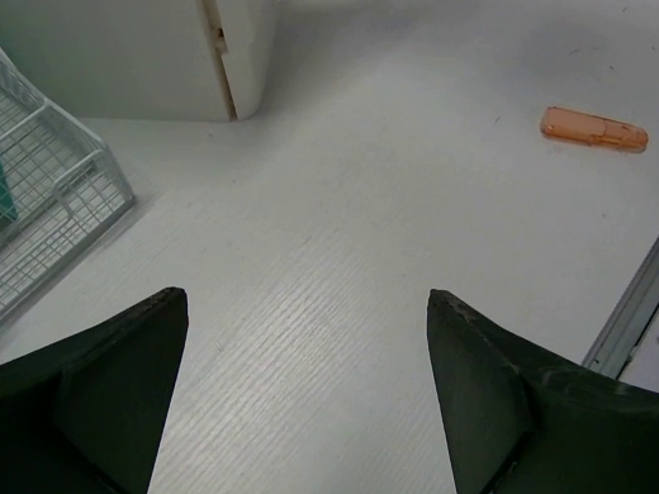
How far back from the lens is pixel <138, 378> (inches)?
Maybe 4.3 inches.

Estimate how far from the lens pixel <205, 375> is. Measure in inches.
I'd estimate 13.5 inches.

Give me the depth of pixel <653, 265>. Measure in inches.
Approximately 14.7 inches.

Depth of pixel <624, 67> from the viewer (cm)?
Depth: 46.0 centimetres.

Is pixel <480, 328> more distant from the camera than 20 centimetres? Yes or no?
No

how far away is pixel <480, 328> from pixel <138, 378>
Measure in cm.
My estimate is 7.6 centimetres.

